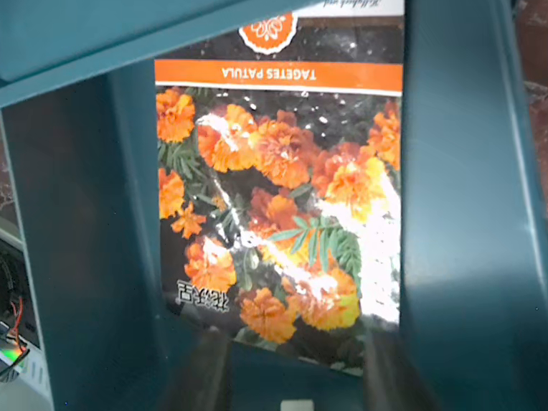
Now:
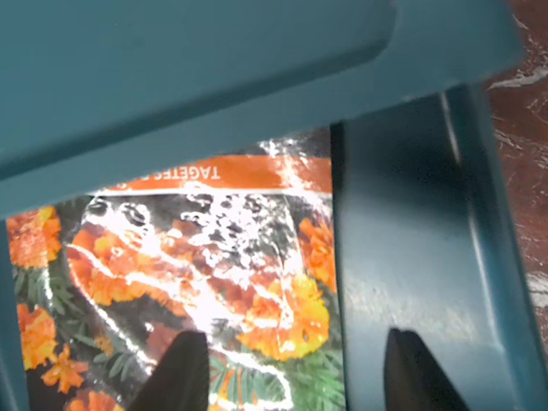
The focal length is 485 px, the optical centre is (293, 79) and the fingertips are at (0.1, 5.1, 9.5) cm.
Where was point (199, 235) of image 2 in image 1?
[296, 124]
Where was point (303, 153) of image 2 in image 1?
[380, 62]
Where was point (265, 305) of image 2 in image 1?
[343, 179]
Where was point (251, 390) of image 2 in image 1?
[326, 247]
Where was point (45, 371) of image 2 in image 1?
[174, 221]
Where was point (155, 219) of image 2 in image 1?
[265, 109]
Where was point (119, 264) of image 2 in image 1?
[235, 141]
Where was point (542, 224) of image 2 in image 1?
out of view
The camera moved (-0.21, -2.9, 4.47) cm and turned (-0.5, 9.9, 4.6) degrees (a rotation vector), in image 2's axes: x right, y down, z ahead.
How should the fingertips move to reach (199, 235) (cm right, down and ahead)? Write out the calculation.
Same point in image 1: (296, 124)
Lens distortion: small
With the camera's turn undone = (296, 124) rotated by (0.5, -9.9, -4.6) degrees = (215, 123)
Parallax in y = 123 - 235 = -112 px
Pixels from centre = 123 - 79 = 44 px
Depth = (focal length * move down - pixels from centre * move ahead) / parallax = (485 * (-2.9) - 44 * 4.47) / (-112) = (-1406.5 - 196.68) / (-112) = -1603.18 / (-112) = 14.3 cm
Right of the camera ~ -2.8 cm
Down from the camera ~ 4.3 cm
Offset = (right, down, depth) - fingertips = (-2.8, 4.3, 14.3) - (0.1, 5.1, 9.5) = (-2.9, -0.8, 4.8) cm
Between the fingers? no
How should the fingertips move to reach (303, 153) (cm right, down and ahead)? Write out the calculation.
Same point in image 1: (380, 62)
Lens distortion: small
With the camera's turn undone = (380, 62) rotated by (0.5, -9.9, -4.6) degrees = (294, 55)
Parallax in y = 55 - 153 = -98 px
Pixels from centre = 55 - 79 = -24 px
Depth = (focal length * move down - pixels from centre * move ahead) / parallax = (485 * (-2.9) - (-24) * 4.47) / (-98) = (-1406.5 - (-107.28)) / (-98) = -1299.22 / (-98) = 13.3 cm
Right of the camera = (x - centre x) * depth / focal length = (303 - 293) * 13.3 / 485 = 0.3 cm
Down from the camera = (y - centre y) * depth / focal length = (153 - 79) * 13.3 / 485 = 2.0 cm
Offset = (right, down, depth) - fingertips = (0.3, 2.0, 13.3) - (0.1, 5.1, 9.5) = (0.2, -3.1, 3.8) cm
Between the fingers? no
